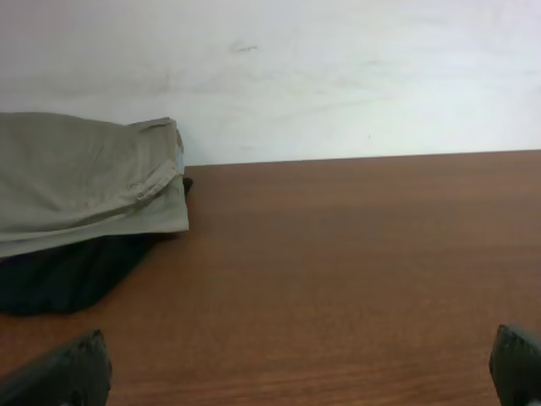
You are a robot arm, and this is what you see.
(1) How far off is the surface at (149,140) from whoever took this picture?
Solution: around 22.4 inches
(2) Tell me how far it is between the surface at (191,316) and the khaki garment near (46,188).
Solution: around 9.3 inches
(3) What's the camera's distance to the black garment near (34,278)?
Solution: around 15.2 inches
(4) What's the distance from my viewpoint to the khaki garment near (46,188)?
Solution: around 18.0 inches
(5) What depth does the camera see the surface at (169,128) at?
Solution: around 23.2 inches
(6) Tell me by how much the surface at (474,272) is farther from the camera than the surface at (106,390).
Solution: around 10.9 inches
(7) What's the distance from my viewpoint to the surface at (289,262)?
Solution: around 16.2 inches
